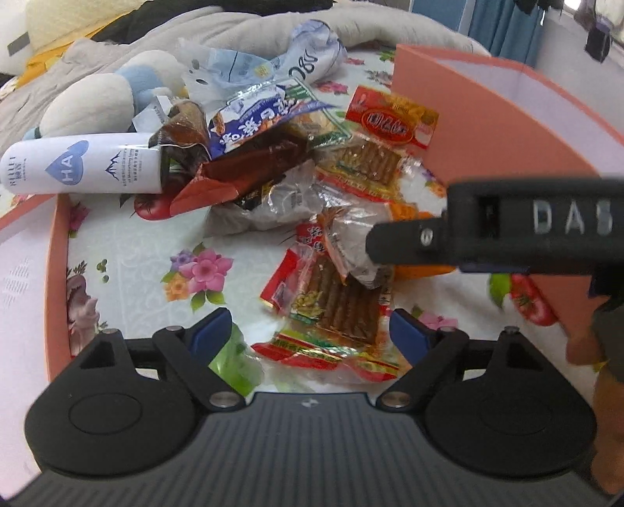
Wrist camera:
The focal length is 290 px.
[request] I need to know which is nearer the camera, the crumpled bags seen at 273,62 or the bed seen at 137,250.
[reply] The bed is closest.
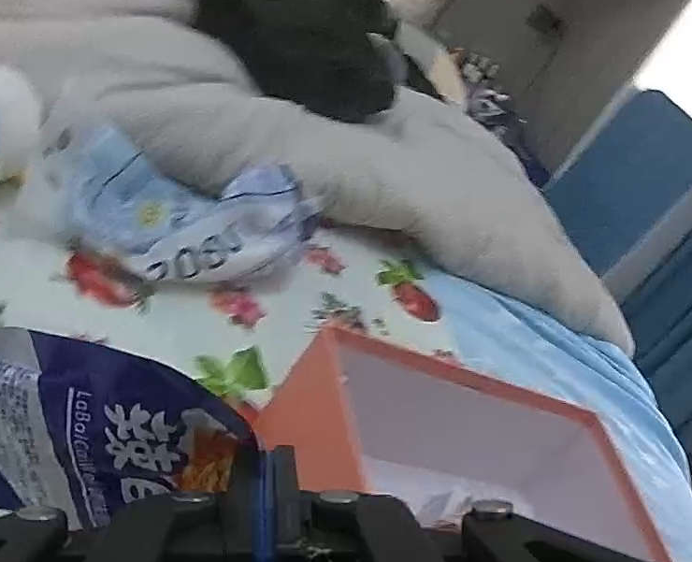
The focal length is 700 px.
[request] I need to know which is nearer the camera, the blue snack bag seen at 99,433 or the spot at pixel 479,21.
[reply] The blue snack bag seen at 99,433 is closest.
